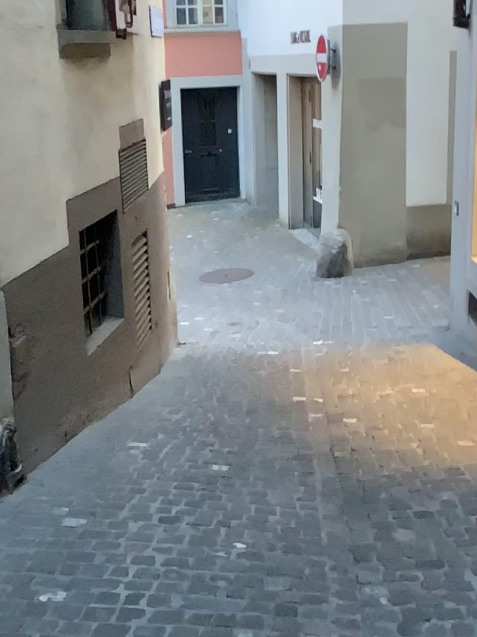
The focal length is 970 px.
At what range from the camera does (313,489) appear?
434 cm

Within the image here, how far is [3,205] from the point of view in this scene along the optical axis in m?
4.11

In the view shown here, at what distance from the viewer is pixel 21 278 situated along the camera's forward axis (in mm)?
4533

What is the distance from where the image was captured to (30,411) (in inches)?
185

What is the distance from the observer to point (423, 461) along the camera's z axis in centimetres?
472

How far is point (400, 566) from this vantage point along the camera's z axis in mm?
3418

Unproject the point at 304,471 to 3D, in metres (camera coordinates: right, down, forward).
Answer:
(0.31, 0.72, 4.63)

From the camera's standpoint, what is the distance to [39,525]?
3.72m

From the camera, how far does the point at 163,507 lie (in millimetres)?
4004

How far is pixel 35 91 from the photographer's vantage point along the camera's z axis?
14.6 feet

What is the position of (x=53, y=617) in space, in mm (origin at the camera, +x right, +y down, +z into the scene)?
(-557, 897, 2954)
